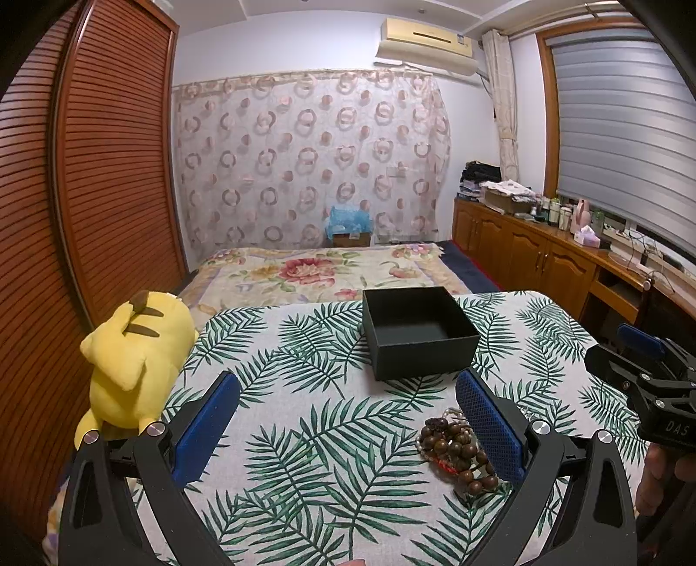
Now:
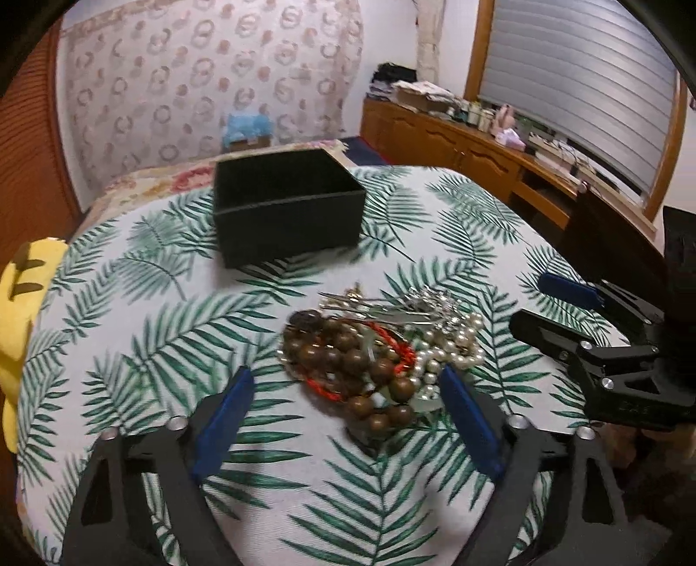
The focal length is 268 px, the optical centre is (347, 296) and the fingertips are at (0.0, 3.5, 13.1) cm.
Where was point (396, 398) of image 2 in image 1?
[488, 472]
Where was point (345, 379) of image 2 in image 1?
[460, 461]
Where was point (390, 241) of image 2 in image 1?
[490, 367]
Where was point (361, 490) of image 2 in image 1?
[458, 527]
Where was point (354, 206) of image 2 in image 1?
[470, 346]
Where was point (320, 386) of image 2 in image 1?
[444, 464]
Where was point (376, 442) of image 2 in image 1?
[471, 499]
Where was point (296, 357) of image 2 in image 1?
[432, 447]
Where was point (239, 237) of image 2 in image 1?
[389, 362]
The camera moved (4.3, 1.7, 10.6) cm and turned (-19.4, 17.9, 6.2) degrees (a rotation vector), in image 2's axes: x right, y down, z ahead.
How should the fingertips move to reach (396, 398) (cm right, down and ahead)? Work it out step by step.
Same point in image 1: (488, 472)
Lens distortion: too large to triangulate
Estimated depth ≈ 12.6 cm
Right of the camera ≈ 2.4 cm
Down from the camera ≈ 5.1 cm
From the fingertips = (right, down, depth) - fingertips = (2.4, 5.1, 12.6) - (0.0, 3.5, 13.1) = (2.4, 1.6, -0.5) cm
Is that point where the fingertips would close? maybe
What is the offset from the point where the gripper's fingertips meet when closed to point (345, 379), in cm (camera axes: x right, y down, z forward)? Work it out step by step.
Same point in image 1: (460, 461)
Lens distortion: too large to triangulate
Estimated depth ≈ 13.6 cm
Right of the camera ≈ -0.1 cm
Down from the camera ≈ 4.4 cm
From the fingertips = (right, down, depth) - fingertips = (-0.1, 4.4, 13.6) - (0.0, 3.5, 13.1) = (-0.1, 0.9, 0.5) cm
Is that point where the fingertips would close? maybe
